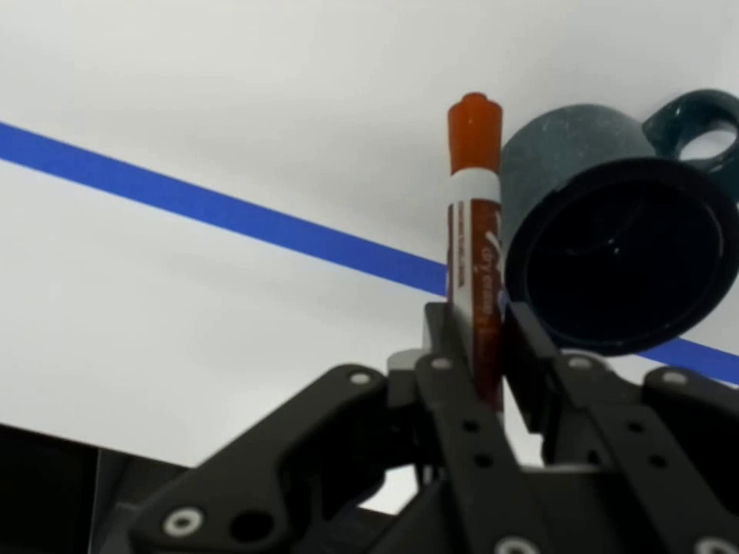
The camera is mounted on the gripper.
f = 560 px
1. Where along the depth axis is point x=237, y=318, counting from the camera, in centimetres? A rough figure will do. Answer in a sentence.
That's 38 centimetres.
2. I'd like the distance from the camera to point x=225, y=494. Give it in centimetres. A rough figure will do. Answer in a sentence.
Its depth is about 9 centimetres.
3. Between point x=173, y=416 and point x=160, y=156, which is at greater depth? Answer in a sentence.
Point x=173, y=416 is farther.
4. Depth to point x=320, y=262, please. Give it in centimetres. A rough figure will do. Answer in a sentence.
That's 36 centimetres.
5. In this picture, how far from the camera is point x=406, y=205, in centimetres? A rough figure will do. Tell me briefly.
33 centimetres.
